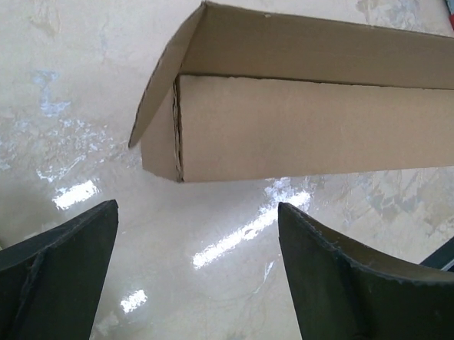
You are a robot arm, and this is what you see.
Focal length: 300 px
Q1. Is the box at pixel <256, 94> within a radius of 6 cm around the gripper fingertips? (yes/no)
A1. no

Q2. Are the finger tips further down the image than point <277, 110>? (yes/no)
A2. yes

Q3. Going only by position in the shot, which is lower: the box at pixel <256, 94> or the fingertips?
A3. the fingertips

